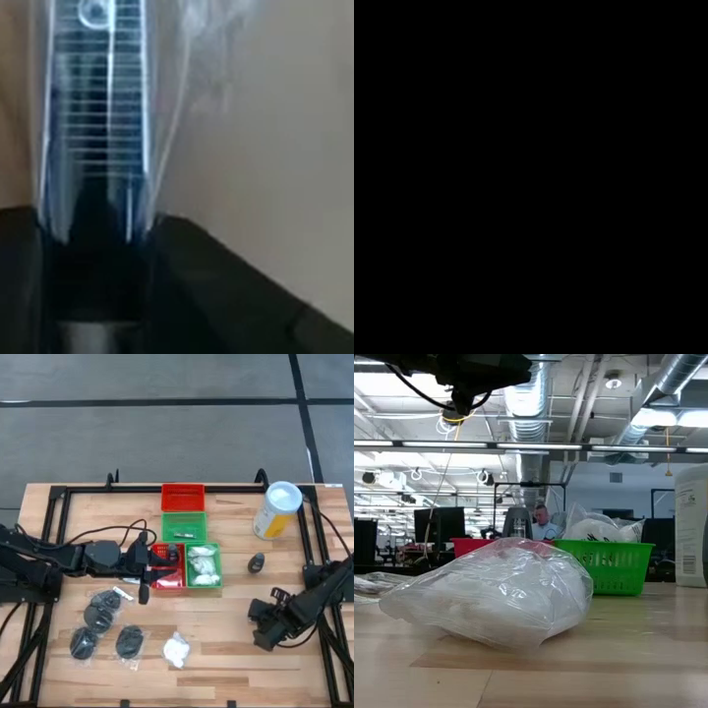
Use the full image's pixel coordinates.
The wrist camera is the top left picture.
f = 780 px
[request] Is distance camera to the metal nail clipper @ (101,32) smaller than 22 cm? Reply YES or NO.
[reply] YES.
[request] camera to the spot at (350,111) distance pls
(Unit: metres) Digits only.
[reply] 0.121
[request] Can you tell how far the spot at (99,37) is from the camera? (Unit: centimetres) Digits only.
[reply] 9.7
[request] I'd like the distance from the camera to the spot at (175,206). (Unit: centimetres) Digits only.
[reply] 11.8
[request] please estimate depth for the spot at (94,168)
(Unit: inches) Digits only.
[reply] 3.9
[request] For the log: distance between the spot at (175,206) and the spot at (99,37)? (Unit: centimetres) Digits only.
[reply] 3.2
